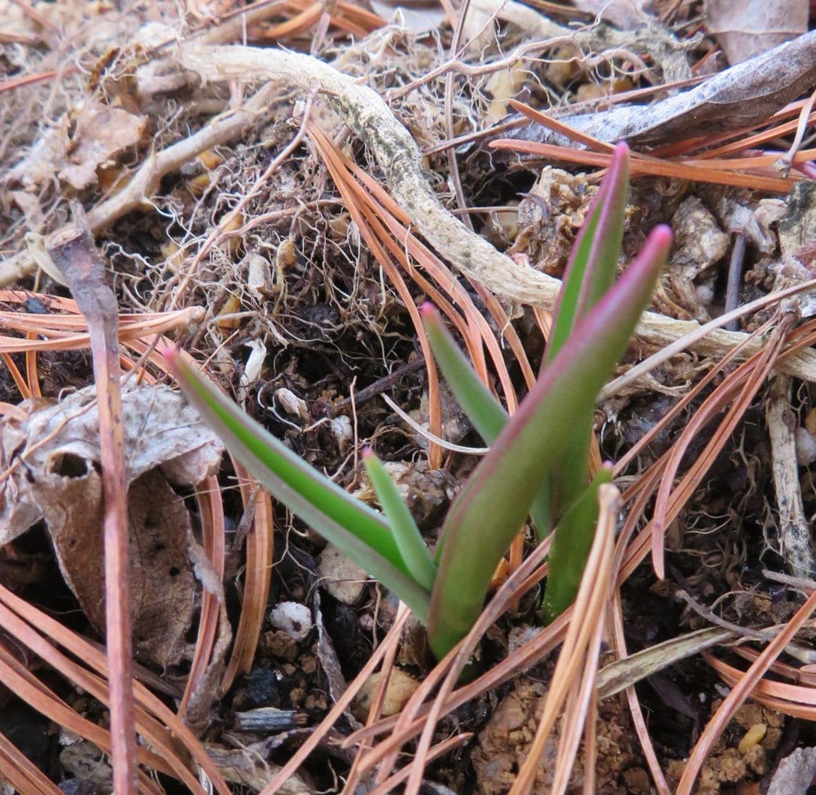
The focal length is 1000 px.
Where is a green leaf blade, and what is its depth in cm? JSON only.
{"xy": [533, 449], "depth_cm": 9.8}
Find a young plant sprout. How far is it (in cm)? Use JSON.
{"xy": [513, 458], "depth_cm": 9.9}
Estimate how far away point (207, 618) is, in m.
0.136
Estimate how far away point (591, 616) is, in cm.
11.4
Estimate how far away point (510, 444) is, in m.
0.098
